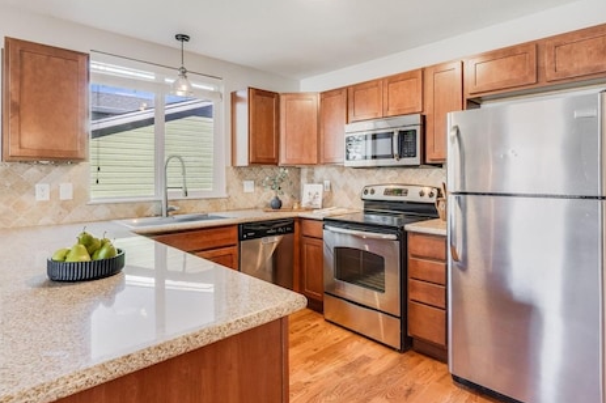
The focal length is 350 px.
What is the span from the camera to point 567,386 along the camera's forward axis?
178cm

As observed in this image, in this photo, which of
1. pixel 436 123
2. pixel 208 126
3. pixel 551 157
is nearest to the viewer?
pixel 551 157

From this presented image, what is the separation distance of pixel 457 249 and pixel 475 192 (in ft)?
1.15

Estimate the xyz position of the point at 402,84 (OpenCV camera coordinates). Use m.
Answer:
(0.83, -0.99, 2.90)

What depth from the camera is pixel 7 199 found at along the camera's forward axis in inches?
93.3

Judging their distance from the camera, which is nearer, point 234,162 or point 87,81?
point 87,81

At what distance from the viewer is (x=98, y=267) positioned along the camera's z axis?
1.16 m

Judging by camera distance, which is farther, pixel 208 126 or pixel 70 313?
pixel 208 126

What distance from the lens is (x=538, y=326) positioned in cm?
185

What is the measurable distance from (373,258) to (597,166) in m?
1.51

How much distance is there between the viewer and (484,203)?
1.98m

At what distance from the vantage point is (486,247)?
1.99 m

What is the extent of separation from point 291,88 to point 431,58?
1.69 m

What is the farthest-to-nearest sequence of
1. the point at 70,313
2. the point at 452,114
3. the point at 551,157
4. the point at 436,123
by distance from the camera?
the point at 436,123 > the point at 452,114 > the point at 551,157 > the point at 70,313

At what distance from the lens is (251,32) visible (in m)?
2.73

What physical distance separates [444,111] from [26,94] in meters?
2.82

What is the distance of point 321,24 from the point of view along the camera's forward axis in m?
2.58

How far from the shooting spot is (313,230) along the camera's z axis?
3.23 metres

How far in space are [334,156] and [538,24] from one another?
1884 millimetres

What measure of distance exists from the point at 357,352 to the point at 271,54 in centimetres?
264

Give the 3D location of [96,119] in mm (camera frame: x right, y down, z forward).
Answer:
(-1636, -654, 2768)

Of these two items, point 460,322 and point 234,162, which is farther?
point 234,162

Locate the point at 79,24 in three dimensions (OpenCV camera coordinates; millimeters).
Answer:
(-1671, -1330, 2570)
